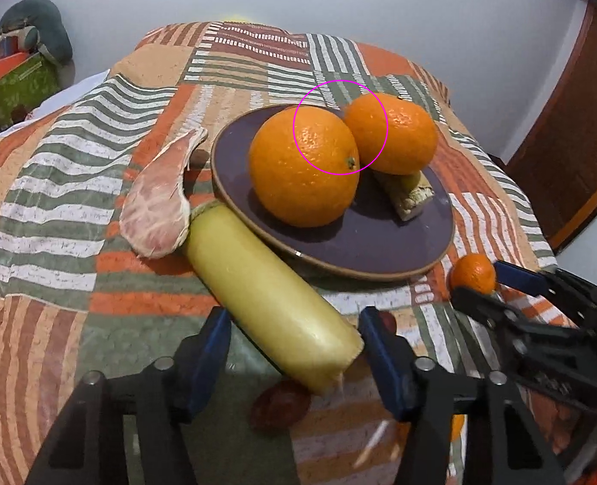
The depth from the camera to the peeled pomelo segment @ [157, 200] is 4.9 inches.
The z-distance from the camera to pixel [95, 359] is 3.6 inches.
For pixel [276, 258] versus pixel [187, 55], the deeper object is pixel [187, 55].
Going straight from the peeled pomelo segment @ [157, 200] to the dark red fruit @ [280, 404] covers 4.6 inches.
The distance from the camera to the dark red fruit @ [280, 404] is 3.7 inches.
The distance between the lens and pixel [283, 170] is 4.7 inches.
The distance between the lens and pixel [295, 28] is 36.1 inches.
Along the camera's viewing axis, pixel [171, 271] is 5.2 inches out.
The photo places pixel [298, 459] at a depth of 3.4 inches.
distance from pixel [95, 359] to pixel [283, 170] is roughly 5.3 inches
